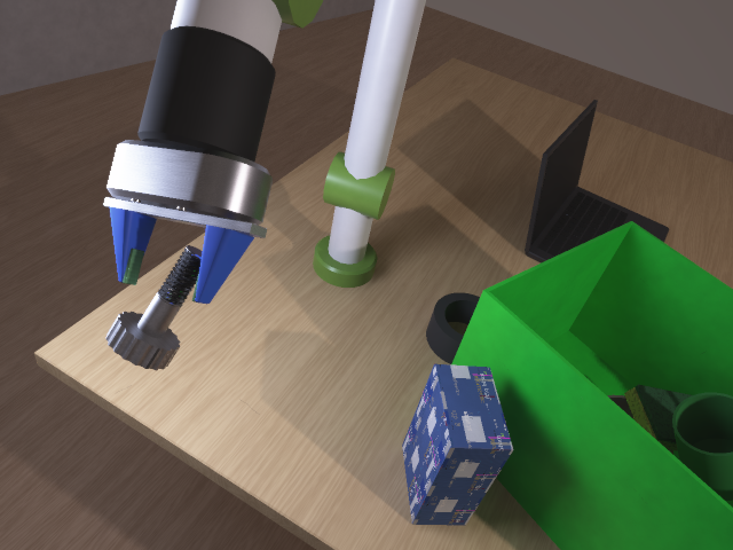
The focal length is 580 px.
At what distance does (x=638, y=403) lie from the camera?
68.6cm

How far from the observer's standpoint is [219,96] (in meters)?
0.31

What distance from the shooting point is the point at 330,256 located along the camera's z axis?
0.92m

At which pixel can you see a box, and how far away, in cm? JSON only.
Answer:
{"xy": [455, 445], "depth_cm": 54.7}

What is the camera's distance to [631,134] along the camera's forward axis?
1554 mm

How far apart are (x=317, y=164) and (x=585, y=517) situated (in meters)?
0.81

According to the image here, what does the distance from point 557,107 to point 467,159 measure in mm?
479

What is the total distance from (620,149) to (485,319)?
1043mm

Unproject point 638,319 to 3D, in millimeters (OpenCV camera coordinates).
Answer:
(387, 63, 825)

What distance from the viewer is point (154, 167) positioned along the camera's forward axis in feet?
1.03

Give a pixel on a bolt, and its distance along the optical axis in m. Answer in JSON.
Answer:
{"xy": [149, 329], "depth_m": 0.326}

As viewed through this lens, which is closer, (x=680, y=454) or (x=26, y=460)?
(x=680, y=454)

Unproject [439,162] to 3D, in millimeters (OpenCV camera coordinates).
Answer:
(159, -246, 1265)

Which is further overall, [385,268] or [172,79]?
[385,268]

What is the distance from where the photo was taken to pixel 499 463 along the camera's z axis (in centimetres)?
57.1

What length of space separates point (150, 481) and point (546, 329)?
115.3cm

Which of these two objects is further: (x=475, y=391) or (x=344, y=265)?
(x=344, y=265)

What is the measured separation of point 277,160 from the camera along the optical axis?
274.8cm

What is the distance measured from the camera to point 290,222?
1.02 m
